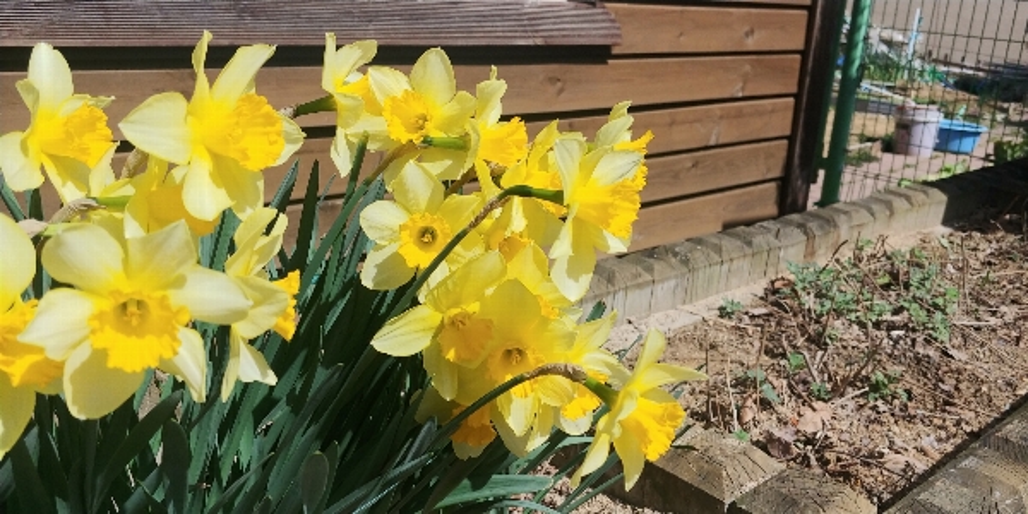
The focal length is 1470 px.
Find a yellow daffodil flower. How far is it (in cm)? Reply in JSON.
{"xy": [127, 312], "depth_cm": 60.3}
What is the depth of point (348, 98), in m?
0.820
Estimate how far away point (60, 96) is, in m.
0.722
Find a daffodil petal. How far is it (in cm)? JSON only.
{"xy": [84, 257], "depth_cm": 60.3}
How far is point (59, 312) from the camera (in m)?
0.590
